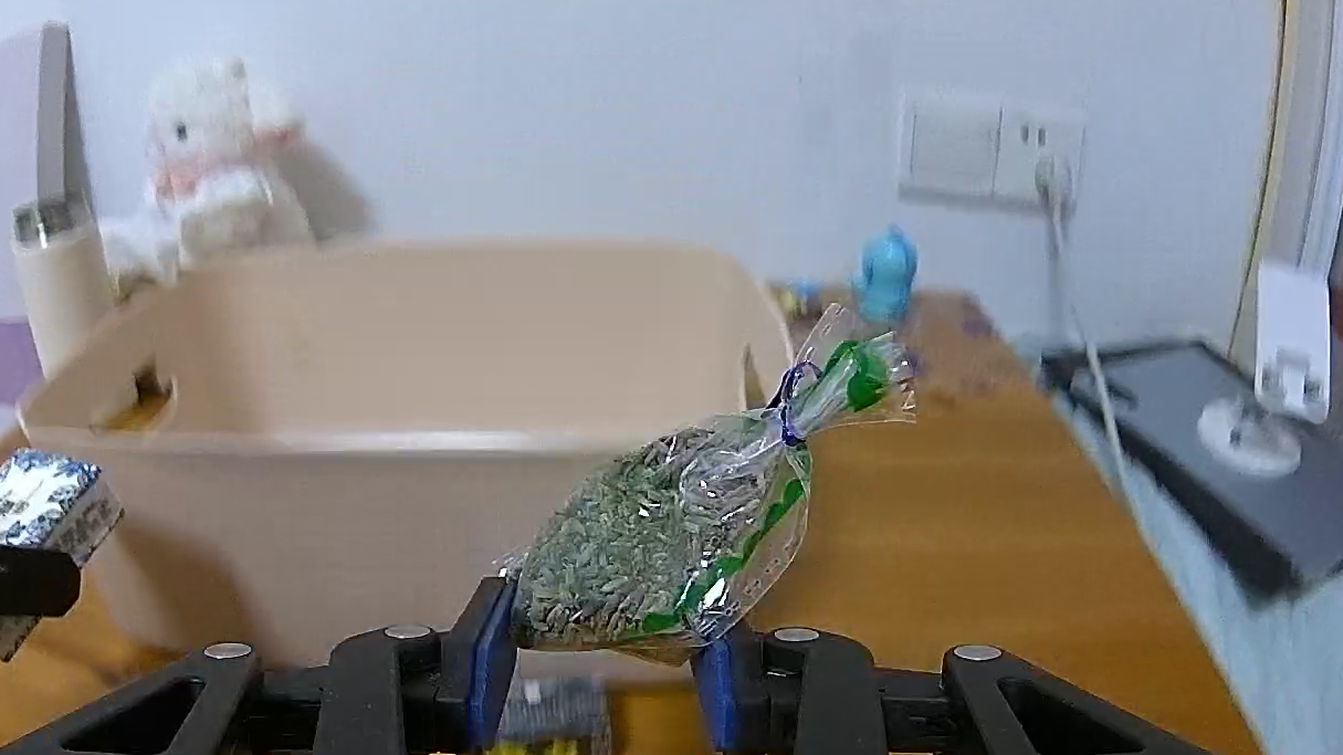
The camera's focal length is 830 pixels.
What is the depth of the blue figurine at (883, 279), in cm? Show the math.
Actual size ~ 7.8 cm
Opposite edges: (874, 322), (895, 225)
Size in pixels = sqrt((895 - 874)**2 + (322 - 225)**2) = 99 px
Distance from the camera = focal length * actual size / size in pixels = 830 * 7.8 / 99 = 65.4 cm
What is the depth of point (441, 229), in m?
0.709
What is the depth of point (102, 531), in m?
0.208
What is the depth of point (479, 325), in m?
0.429
